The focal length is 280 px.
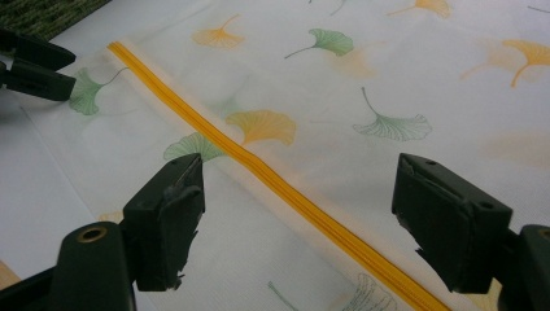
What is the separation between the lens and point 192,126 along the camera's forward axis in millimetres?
213

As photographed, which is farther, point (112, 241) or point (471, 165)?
point (471, 165)

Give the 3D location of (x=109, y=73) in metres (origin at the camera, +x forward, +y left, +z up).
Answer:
(0.259, 0.152, 0.076)

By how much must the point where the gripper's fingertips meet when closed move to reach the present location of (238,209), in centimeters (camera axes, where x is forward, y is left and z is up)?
(5.8, 3.1, -2.6)

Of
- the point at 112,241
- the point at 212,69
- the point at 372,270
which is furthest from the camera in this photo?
the point at 212,69

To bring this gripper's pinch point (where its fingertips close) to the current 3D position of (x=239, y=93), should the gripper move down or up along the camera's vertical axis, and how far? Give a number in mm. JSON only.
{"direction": "up", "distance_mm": 56}

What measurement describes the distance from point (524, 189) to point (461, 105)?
0.071 m

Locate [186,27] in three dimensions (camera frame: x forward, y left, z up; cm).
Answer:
(29.4, 9.2, 13.3)

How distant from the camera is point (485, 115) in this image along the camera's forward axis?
19.8 centimetres

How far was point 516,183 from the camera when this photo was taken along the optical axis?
0.167m

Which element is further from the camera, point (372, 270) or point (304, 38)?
point (304, 38)

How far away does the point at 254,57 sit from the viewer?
0.842 feet

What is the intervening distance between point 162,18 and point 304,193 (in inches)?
10.31

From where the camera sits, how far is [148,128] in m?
0.215

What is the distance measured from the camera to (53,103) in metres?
0.242

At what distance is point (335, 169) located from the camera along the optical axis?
0.179 meters

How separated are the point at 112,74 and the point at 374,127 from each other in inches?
9.20

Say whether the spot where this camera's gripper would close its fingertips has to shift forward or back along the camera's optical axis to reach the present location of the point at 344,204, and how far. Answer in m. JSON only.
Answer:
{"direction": "forward", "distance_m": 0.053}

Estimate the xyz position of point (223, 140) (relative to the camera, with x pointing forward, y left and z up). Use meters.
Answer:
(0.201, 0.036, 0.010)

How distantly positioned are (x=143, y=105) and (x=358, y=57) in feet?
0.616

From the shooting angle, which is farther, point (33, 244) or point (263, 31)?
point (263, 31)

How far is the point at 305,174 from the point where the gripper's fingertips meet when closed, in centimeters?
6.8

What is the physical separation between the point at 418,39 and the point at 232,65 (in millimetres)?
170

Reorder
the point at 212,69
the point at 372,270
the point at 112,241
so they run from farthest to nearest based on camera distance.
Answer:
1. the point at 212,69
2. the point at 372,270
3. the point at 112,241

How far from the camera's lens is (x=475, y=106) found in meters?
0.204

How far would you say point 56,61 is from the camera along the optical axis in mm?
264

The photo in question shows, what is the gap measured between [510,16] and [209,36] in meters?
0.289
